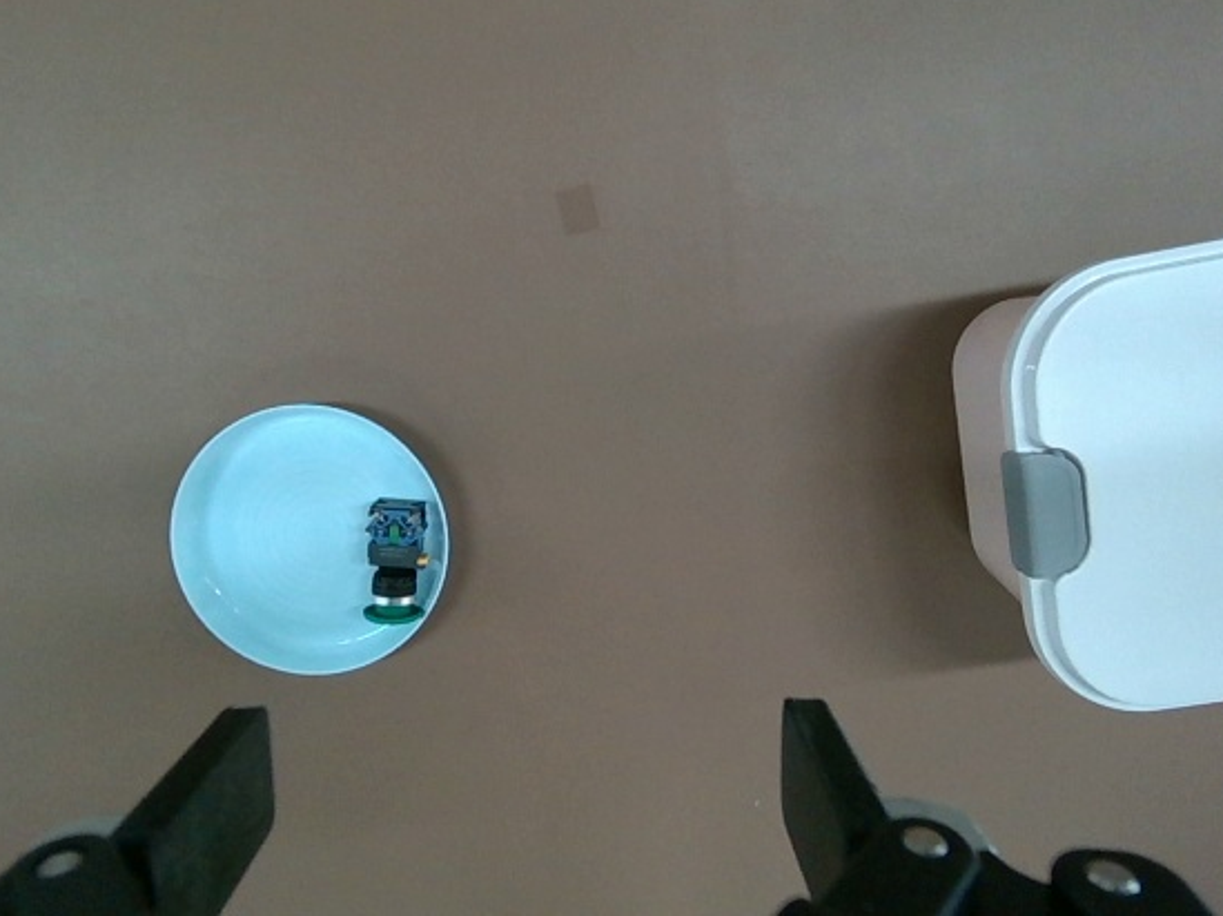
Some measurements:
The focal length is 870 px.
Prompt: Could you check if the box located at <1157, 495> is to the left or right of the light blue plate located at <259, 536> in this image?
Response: right

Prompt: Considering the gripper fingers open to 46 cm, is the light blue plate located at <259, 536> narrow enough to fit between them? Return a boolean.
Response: true

